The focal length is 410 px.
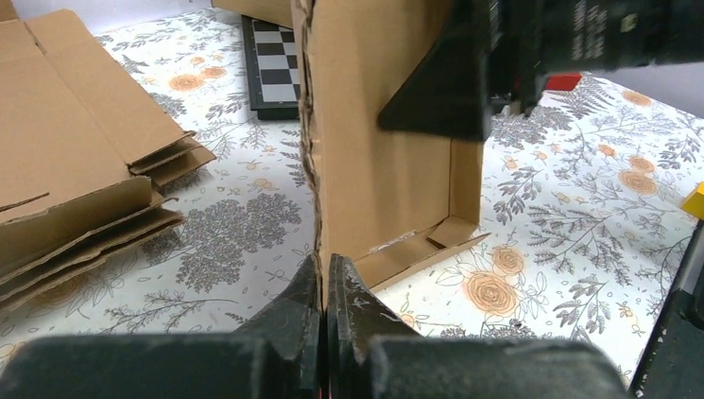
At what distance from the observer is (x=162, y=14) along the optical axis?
0.615 meters

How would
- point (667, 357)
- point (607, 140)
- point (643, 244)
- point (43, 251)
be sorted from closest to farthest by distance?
1. point (43, 251)
2. point (667, 357)
3. point (643, 244)
4. point (607, 140)

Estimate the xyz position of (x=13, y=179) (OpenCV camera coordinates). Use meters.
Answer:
(-0.275, -0.017, 0.317)

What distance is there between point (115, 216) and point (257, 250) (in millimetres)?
105

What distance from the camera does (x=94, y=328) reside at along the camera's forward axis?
26.0 centimetres

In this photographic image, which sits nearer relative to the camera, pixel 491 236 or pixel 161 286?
pixel 161 286

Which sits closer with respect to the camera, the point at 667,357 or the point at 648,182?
the point at 667,357

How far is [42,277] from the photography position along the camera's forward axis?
234 mm

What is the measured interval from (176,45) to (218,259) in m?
0.373

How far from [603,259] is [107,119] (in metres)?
0.477

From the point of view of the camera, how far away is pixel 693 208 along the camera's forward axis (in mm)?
426

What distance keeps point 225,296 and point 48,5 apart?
49.0 centimetres

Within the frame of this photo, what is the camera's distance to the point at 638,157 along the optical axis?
1.614 ft

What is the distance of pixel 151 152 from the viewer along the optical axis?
0.986 ft

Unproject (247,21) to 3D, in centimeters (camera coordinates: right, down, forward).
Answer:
(-15.0, -25.4, 58.0)

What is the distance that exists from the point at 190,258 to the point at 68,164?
140 millimetres

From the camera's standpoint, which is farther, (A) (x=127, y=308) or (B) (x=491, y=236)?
(B) (x=491, y=236)

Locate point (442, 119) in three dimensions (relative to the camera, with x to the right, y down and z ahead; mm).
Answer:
(57, -50, 261)

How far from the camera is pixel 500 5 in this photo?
0.213 meters

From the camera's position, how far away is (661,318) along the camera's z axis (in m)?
0.330

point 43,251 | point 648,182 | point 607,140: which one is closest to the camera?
point 43,251

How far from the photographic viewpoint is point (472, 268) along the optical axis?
339mm

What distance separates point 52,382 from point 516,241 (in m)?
0.380
